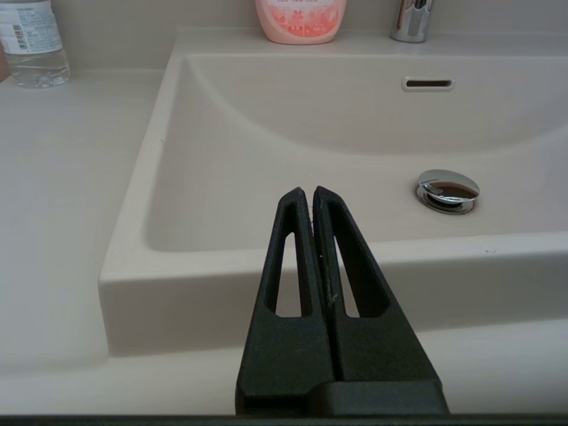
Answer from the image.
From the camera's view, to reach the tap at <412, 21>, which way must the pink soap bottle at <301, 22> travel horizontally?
right

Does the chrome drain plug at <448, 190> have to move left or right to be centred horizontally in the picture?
left

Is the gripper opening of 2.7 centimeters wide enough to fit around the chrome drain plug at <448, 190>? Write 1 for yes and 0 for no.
0

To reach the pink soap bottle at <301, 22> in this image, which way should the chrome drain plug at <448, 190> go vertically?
up

